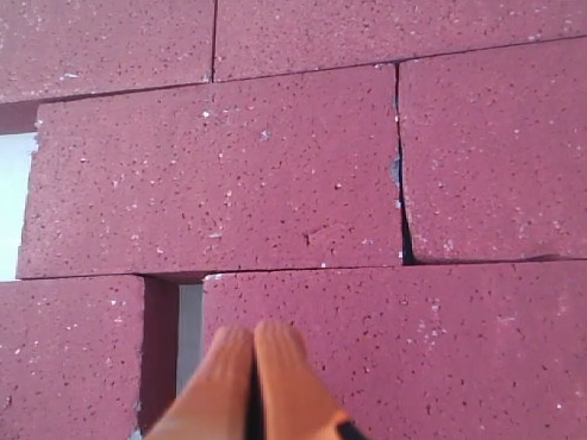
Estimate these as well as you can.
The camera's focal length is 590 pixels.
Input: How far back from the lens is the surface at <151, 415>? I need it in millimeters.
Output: Approx. 332 millimeters.
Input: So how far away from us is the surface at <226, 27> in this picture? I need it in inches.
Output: Approx. 14.6 inches.
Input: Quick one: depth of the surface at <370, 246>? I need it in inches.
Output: Approx. 12.5 inches.
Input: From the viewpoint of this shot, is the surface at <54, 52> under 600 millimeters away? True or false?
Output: True.
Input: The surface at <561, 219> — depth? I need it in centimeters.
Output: Approx. 29.8 centimeters.
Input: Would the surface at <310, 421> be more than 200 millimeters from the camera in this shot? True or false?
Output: False.
